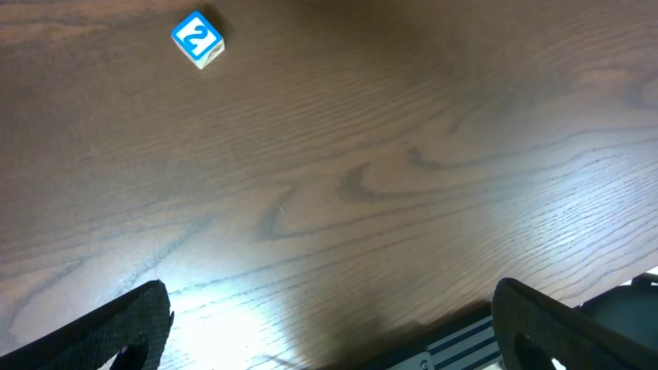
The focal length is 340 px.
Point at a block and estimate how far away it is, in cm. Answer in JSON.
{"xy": [197, 37], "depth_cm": 26.6}
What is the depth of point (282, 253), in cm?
33.0
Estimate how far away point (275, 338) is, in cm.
33.6
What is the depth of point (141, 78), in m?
0.286
